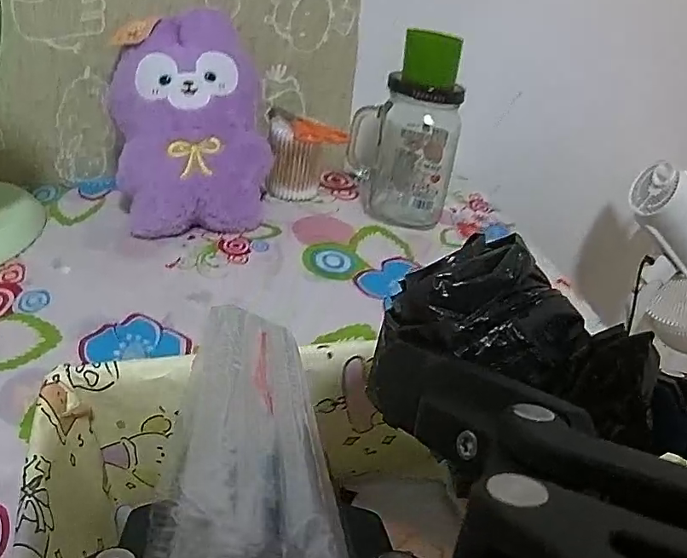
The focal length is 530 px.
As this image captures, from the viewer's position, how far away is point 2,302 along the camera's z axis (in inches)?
13.19

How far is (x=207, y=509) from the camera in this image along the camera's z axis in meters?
0.09

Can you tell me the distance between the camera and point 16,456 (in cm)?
23.2

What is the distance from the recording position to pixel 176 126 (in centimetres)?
40.8

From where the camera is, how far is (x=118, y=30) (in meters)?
0.45

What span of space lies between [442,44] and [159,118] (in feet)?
0.82

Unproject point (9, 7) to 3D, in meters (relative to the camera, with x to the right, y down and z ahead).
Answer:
(-0.309, -0.281, 0.388)

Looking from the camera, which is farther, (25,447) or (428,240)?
(428,240)

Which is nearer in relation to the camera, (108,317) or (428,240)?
(108,317)

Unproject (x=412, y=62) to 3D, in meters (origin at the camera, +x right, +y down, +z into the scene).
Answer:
(0.066, -0.190, 0.435)

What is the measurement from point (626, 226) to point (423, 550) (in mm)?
785

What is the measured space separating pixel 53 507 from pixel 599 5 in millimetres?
768

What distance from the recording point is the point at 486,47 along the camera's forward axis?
1.887 ft

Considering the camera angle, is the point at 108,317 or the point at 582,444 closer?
the point at 582,444

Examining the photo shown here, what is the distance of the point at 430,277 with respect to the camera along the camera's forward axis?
0.12 metres

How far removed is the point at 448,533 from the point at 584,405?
0.16 meters

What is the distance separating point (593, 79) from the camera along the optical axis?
0.64 metres

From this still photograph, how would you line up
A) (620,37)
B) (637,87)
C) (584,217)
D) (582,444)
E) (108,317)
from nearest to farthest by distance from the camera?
(582,444) < (108,317) < (620,37) < (637,87) < (584,217)

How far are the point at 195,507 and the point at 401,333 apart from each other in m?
0.06

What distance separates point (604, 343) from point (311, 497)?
0.224ft

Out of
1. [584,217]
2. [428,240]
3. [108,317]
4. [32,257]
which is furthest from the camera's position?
[584,217]

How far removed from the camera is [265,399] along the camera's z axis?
0.12m

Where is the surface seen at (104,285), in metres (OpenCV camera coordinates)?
(-0.179, 0.003, 0.368)
